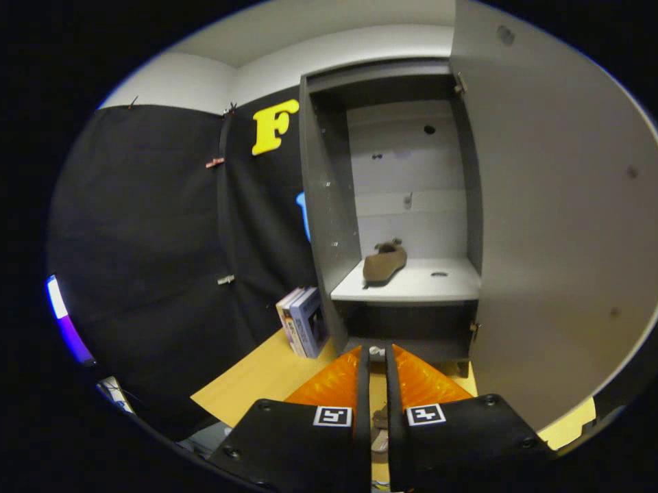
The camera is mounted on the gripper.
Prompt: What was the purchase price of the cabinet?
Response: The photo cannot tell.

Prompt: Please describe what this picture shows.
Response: A wide-angle view from above a gripper with orange fingers shows an open grey cabinet holding a brown item on a white shelf, beside black curtains, a yellow letter F and some books.

Prompt: What's the depth to the wooden table at pixel (253,383)? Reply in plain English.
Response: 55.3 cm or so.

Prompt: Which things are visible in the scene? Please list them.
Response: Open cabinet, brown item, books, yellow letter, blue shape, black curtains, clips, wooden surface, gripper

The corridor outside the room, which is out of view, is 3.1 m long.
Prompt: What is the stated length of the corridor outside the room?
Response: 3.1 m

